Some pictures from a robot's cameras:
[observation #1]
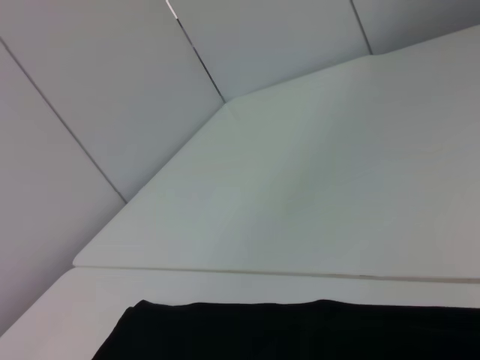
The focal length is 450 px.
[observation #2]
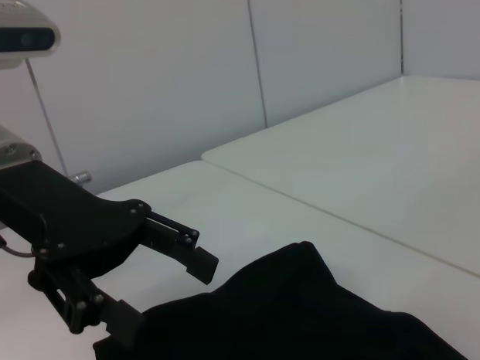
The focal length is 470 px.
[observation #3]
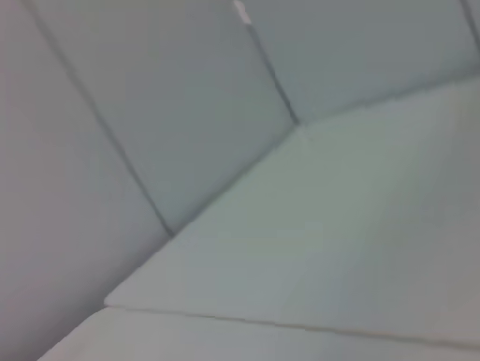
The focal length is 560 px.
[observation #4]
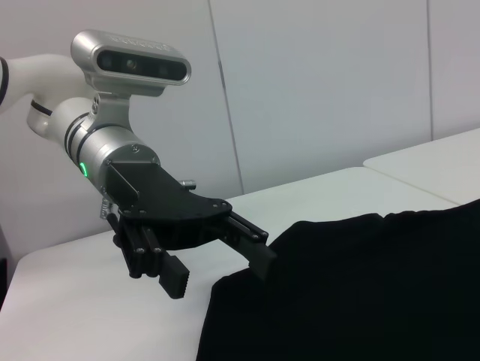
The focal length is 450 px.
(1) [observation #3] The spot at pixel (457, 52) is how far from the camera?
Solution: 35.7 inches.
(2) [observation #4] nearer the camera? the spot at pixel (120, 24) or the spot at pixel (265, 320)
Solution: The spot at pixel (265, 320).
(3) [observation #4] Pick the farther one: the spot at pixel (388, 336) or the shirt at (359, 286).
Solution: The shirt at (359, 286).
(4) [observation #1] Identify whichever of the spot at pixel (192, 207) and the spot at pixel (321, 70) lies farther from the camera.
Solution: The spot at pixel (321, 70).
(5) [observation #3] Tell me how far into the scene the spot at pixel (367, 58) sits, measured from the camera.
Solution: 39.6 inches.
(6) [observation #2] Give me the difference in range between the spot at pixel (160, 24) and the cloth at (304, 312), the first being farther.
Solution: 15.1 inches.
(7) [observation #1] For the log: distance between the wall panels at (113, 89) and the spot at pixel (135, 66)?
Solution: 3.1 inches.
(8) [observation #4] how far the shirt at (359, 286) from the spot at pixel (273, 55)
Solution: 18.5 inches.
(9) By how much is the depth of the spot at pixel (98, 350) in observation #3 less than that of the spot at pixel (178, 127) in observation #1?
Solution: 14.1 inches.
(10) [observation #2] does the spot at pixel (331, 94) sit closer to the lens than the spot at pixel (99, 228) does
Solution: No.
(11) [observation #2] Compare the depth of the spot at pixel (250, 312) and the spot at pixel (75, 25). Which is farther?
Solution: The spot at pixel (75, 25).
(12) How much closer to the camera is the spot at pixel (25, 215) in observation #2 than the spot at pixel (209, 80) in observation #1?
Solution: 32.4 inches.
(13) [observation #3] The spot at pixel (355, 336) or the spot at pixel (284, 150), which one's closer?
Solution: The spot at pixel (355, 336).
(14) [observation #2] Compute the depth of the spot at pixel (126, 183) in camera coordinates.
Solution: 33.7 inches.
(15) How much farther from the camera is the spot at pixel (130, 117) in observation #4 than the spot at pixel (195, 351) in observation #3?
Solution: 6.8 inches.
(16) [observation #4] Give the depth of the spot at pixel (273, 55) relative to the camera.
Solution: 31.3 inches.
